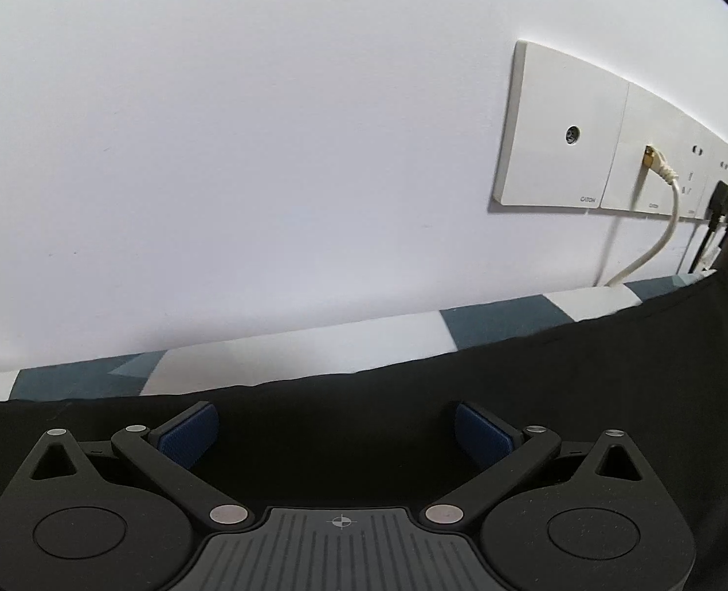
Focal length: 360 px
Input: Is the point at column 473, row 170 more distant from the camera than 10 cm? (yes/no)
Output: yes
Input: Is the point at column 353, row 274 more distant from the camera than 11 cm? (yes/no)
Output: yes
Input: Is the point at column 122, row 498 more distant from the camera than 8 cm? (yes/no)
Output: no
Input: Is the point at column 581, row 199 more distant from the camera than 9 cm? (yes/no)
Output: yes
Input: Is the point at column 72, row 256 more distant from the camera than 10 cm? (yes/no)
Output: yes
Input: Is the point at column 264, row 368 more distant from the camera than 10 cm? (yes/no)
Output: yes
